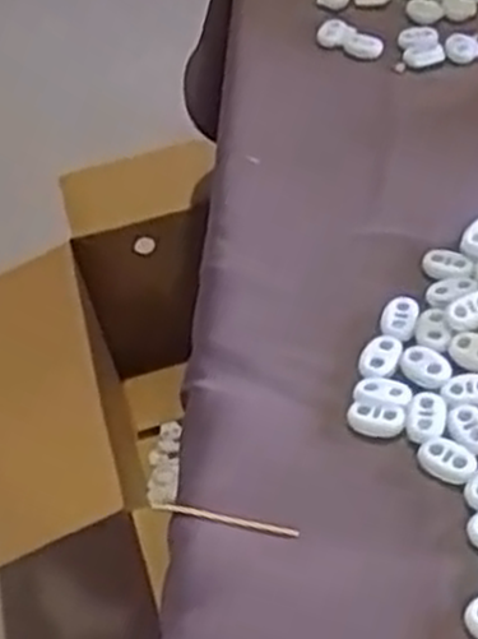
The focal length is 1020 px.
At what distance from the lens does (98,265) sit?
106.8 centimetres

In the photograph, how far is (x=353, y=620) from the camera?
32.3cm

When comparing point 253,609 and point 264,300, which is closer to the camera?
point 253,609

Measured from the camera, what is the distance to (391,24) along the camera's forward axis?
1.943 ft

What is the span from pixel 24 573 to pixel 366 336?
677 millimetres

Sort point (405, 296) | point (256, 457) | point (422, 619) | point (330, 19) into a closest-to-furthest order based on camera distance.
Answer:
point (422, 619), point (256, 457), point (405, 296), point (330, 19)

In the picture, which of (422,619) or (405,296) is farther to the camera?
(405,296)

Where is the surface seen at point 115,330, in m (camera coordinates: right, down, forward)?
(-0.126, 0.013, 1.077)

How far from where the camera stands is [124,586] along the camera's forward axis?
0.940 m

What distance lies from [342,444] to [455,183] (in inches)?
6.22

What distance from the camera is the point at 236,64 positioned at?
1.928ft

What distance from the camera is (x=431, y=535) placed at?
343mm

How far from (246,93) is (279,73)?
1.10 inches

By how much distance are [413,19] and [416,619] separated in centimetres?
38.5

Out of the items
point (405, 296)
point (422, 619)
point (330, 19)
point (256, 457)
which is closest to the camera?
point (422, 619)

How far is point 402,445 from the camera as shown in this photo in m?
0.373

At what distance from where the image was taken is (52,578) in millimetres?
973

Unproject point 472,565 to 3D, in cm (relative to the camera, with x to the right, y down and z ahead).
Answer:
(7.8, 8.3, 33.1)

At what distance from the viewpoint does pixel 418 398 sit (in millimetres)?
382

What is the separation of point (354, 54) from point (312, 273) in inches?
7.03

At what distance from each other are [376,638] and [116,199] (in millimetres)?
781

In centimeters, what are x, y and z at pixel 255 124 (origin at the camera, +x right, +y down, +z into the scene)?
(0.9, -10.1, 54.2)
